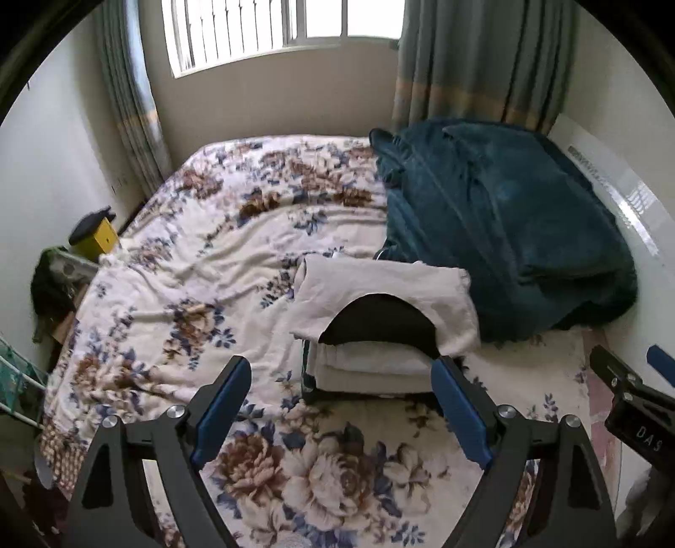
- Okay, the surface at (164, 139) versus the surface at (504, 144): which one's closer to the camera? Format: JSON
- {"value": "surface at (504, 144)"}
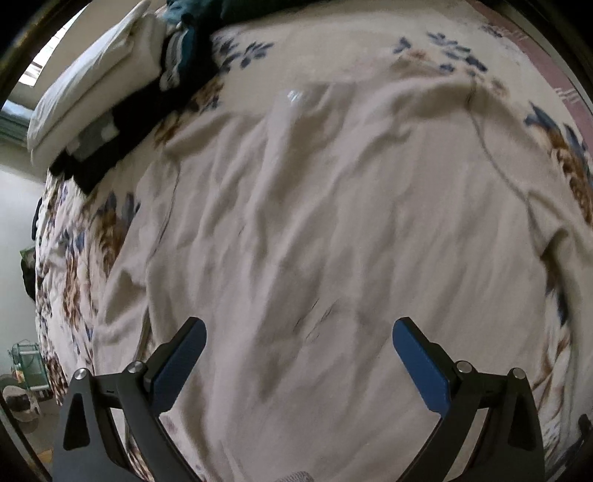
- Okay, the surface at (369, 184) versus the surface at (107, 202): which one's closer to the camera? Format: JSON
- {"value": "surface at (369, 184)"}
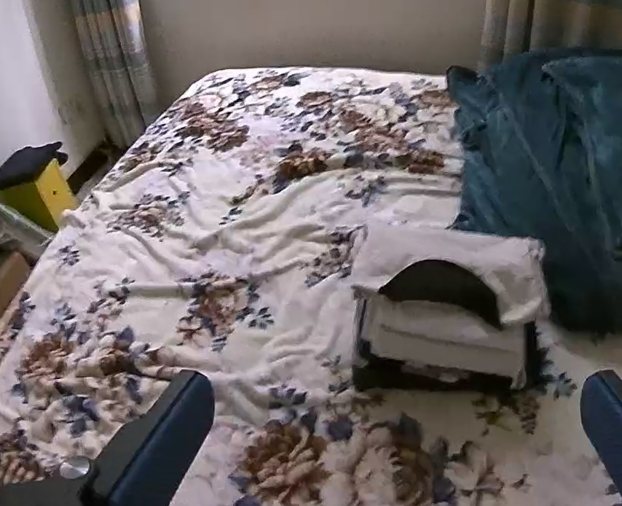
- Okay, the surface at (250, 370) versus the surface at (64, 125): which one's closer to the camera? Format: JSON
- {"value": "surface at (250, 370)"}
